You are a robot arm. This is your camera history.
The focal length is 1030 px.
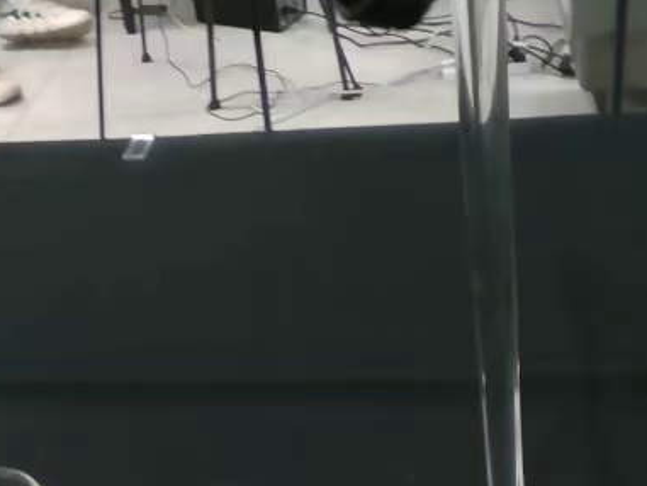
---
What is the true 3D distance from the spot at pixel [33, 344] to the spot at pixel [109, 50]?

2.57 m

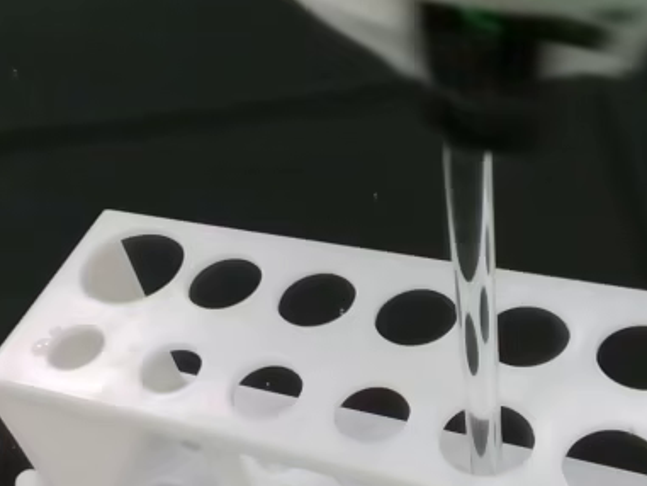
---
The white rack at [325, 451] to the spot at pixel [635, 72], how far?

0.30 m

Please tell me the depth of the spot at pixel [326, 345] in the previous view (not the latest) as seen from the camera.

0.64 m

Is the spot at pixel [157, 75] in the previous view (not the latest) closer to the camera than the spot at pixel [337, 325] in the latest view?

no

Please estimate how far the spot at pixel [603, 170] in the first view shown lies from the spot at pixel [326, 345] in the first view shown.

0.29 m

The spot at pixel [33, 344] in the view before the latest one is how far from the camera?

0.67 m

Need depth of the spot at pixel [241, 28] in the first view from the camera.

3.11 m

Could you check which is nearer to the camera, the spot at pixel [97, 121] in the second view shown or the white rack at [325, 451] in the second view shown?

the white rack at [325, 451] in the second view shown

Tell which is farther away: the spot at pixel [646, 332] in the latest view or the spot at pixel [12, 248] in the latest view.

the spot at pixel [12, 248] in the latest view

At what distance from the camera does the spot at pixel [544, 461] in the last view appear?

0.23 m

